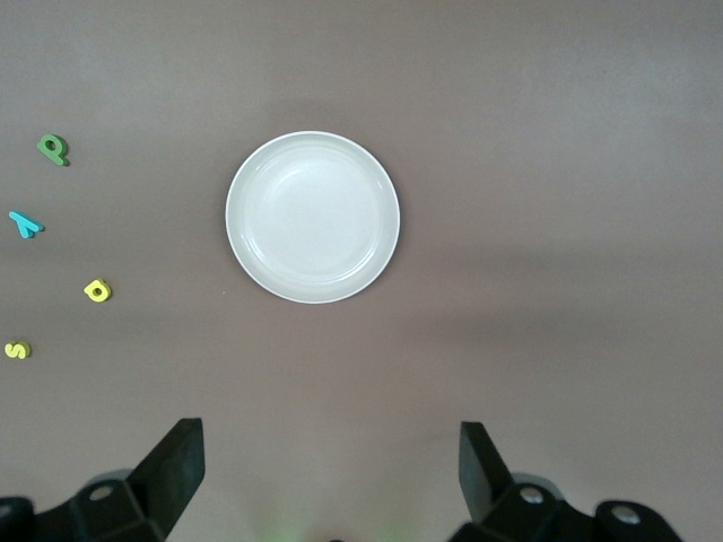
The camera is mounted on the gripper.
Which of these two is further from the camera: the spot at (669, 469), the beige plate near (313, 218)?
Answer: the spot at (669, 469)
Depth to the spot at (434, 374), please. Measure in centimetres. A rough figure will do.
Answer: 58 cm
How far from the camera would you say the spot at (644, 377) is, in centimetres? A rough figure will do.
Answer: 58 cm
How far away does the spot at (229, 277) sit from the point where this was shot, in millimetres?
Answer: 538 mm
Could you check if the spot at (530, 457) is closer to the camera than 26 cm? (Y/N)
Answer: N
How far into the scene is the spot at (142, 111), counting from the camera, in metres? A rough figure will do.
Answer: 0.49 m
